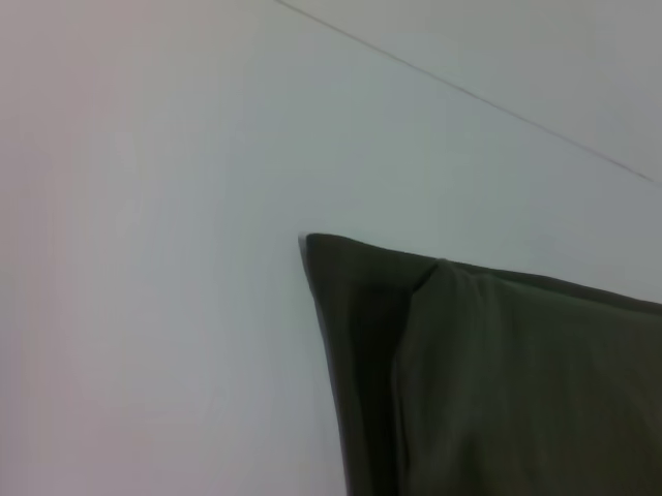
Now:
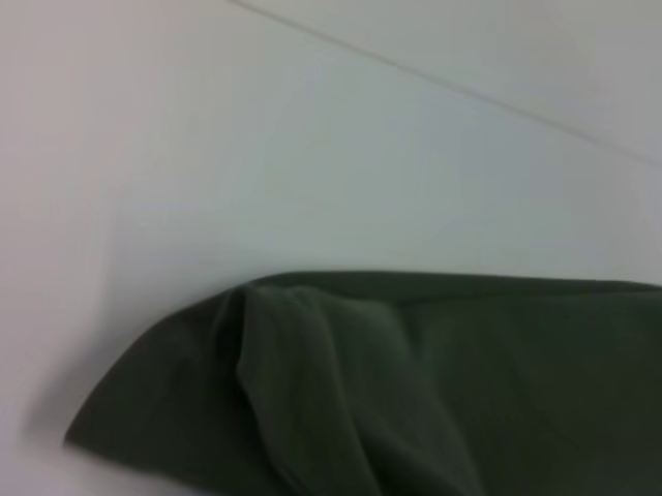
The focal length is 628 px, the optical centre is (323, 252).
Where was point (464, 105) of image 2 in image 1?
[534, 135]
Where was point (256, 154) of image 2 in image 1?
[327, 153]
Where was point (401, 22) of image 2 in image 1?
[469, 51]
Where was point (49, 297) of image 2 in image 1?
[112, 266]
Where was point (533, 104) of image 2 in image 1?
[601, 143]
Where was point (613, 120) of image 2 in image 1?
out of view
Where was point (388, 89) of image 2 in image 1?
[458, 110]
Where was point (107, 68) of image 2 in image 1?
[183, 54]
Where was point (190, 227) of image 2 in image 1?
[261, 216]
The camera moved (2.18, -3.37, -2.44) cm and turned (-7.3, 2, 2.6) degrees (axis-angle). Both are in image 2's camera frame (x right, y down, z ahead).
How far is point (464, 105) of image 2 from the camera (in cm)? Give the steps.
In image 1: (534, 135)
Lens distortion: small
Corrected for the turn = (534, 135) rotated by (7.3, -2, -2.6) degrees = (509, 42)
Parallax in y = 42 - 105 = -63 px
Pixels from centre = 42 - 252 = -210 px
Depth = (focal length * move down - pixels from centre * move ahead) / parallax = (628 * (-3.37) - (-210) * (-2.44)) / (-63) = (-2116.36 - 512.4) / (-63) = -2628.76 / (-63) = 41.7 cm
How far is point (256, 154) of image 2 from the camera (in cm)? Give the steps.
In image 1: (327, 153)
Lens distortion: small
Corrected for the turn = (327, 153) rotated by (7.3, -2, -2.6) degrees = (298, 69)
Parallax in y = 69 - 154 = -85 px
Pixels from centre = 69 - 252 = -183 px
Depth = (focal length * move down - pixels from centre * move ahead) / parallax = (628 * (-3.37) - (-183) * (-2.44)) / (-85) = (-2116.36 - 446.52) / (-85) = -2562.88 / (-85) = 30.2 cm
